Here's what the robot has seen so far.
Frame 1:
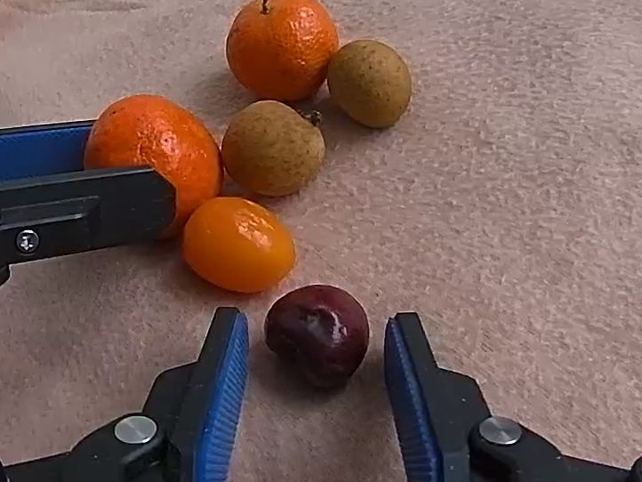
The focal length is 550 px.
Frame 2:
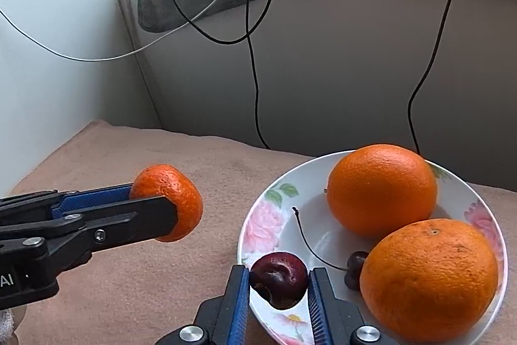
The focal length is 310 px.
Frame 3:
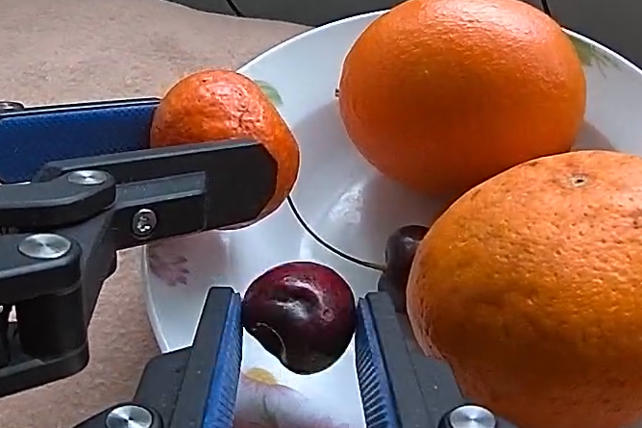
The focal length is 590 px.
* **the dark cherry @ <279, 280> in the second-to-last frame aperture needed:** 2.3 cm
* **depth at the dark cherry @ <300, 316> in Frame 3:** 11.3 cm
